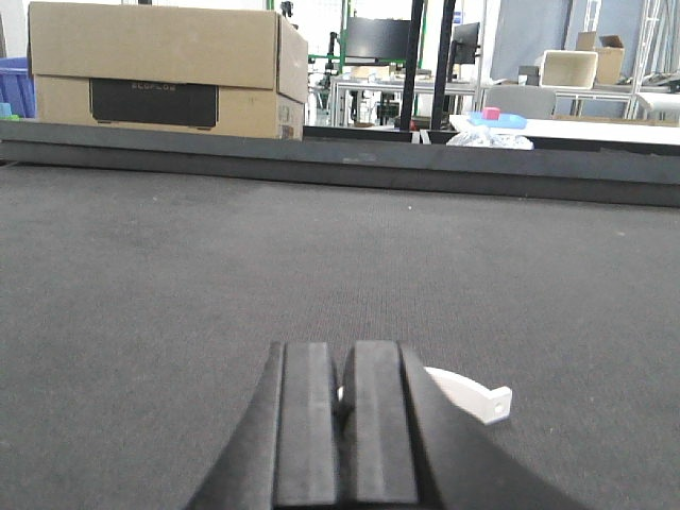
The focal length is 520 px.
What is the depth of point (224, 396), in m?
0.369
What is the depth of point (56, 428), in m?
0.333
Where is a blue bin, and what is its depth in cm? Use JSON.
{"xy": [17, 92], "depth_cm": 153.7}
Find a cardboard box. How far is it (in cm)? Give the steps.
Location: (125, 66)
Edge pixels: (31, 63), (306, 76)
Span in pixels = sqrt((306 - 31)**2 + (76 - 63)**2) = 275 px
True span ~ 50.7 cm
Distance = focal length * true span / span in pixels = 520 * 50.7 / 275 = 95.9 cm
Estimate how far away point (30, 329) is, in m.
0.444
